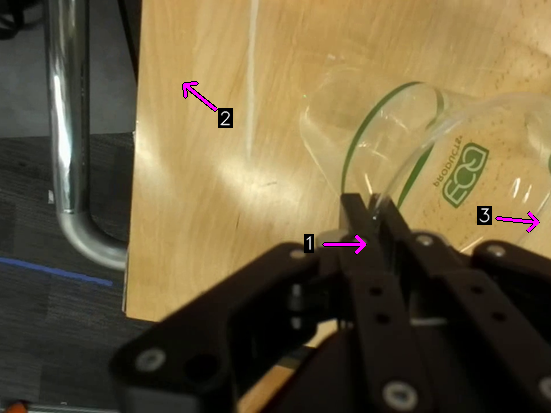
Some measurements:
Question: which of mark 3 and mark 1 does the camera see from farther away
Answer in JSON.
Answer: {"estimate": "mark 3"}

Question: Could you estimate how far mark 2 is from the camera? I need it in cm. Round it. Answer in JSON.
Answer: {"estimate_cm": 26}

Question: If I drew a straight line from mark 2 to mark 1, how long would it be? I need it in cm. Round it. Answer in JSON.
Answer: {"estimate_cm": 18}

